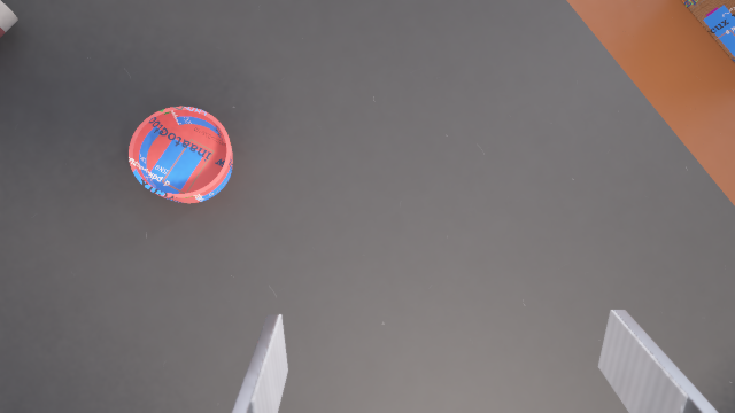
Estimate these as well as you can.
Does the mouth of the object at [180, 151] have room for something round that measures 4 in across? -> No
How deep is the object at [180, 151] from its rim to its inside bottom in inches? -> ~1 in
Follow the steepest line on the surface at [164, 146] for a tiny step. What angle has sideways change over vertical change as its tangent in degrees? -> ~90 degrees
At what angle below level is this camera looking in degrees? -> ~75 degrees
